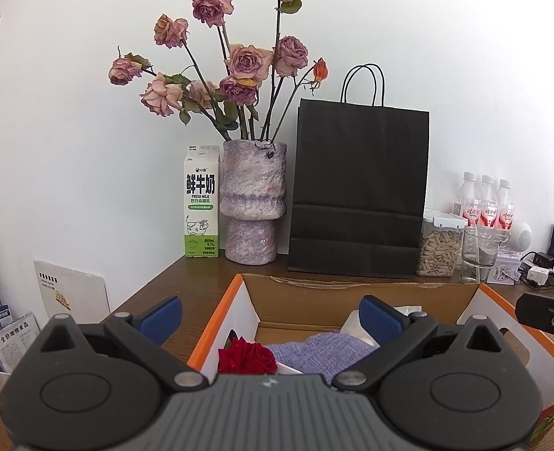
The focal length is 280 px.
- Which is further off, point (67, 162) or point (227, 274)?
- It's point (67, 162).
- What's the distance to point (416, 56) from the camera position? A rough figure will do.
- Depth: 51 centimetres.
- Of point (34, 172) and point (199, 149), which lies nearer to the camera?
- That's point (199, 149).
- I'd like to know which is nearer the camera: point (274, 88) or point (104, 362).
- Point (104, 362) is in front.
- What's the as-the-crow-flies distance from point (274, 88) to point (227, 274)? A rough figure will do.
- Roughly 34 centimetres.
